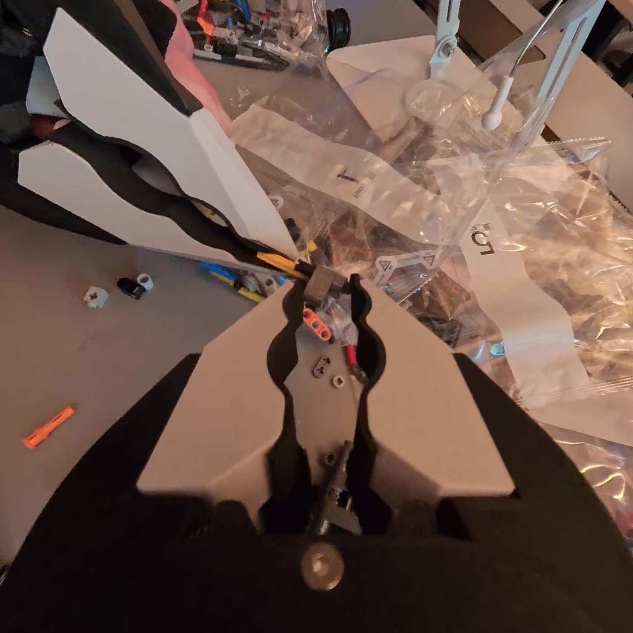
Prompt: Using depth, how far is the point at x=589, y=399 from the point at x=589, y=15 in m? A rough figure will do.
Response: 0.24 metres

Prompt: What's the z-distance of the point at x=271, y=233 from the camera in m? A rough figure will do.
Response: 0.14 metres

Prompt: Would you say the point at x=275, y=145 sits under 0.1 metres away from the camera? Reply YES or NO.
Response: NO

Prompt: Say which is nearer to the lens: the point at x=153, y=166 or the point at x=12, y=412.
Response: the point at x=153, y=166

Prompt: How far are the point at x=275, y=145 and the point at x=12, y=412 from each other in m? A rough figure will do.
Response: 0.24 metres

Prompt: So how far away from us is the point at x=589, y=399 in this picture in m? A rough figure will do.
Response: 0.23 metres

